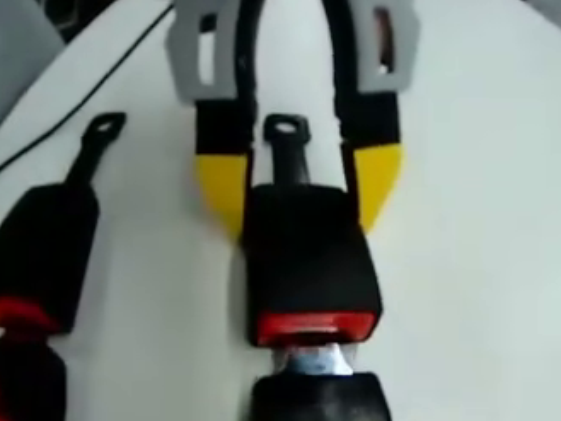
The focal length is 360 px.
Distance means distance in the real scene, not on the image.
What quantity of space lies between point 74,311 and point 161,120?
0.144 m

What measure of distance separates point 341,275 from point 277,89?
0.180 m

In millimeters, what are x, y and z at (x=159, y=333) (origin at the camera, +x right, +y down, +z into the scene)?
(-53, 51, 142)

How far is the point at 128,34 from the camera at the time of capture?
1.096 feet

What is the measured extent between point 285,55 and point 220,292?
23.6 centimetres

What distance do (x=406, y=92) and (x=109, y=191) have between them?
0.243 meters

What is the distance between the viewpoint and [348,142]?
141 mm

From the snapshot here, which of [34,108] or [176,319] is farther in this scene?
[34,108]

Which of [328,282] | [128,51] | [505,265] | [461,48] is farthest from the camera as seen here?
[461,48]

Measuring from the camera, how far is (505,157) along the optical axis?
25.2 cm

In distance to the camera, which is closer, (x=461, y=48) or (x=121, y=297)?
(x=121, y=297)

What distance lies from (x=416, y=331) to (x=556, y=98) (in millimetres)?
457

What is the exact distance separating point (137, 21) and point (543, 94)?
1.685ft

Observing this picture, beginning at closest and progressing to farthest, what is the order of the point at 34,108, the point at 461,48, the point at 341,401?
1. the point at 341,401
2. the point at 34,108
3. the point at 461,48

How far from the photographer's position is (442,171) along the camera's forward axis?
8.94 inches

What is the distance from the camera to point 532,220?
0.691 ft

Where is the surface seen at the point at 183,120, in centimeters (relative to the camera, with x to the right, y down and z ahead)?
(-6.6, -6.3, 23.5)

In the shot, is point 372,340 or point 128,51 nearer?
point 372,340

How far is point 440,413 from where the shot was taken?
0.417ft

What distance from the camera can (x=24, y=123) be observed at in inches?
9.22

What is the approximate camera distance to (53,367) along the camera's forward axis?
11.2cm

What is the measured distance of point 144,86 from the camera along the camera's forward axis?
10.35 inches

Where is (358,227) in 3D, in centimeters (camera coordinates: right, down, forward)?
(3.3, 0.7, 15.1)
